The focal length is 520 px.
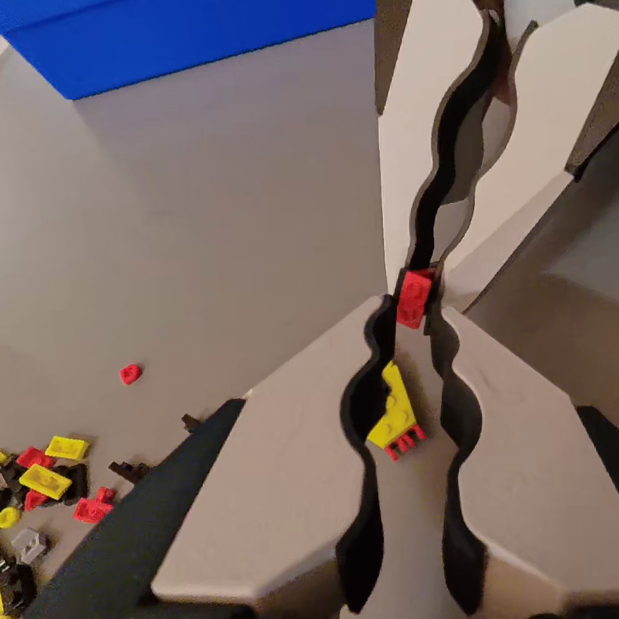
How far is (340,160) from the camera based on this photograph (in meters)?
0.294

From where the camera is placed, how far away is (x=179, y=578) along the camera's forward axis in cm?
6.8

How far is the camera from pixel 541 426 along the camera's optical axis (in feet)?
0.267

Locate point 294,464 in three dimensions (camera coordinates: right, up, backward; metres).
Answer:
(-0.002, -0.025, -0.083)

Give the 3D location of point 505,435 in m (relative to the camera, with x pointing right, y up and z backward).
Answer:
(0.033, -0.022, -0.081)

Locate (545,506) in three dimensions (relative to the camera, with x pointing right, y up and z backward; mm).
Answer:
(34, -29, -67)

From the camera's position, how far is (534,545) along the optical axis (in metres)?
0.062

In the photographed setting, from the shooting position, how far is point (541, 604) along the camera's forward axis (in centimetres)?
5.7

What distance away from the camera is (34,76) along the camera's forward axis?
0.458m

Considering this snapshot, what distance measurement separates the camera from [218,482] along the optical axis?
81 millimetres

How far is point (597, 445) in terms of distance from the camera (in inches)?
2.99

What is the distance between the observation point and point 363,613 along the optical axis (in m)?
0.165
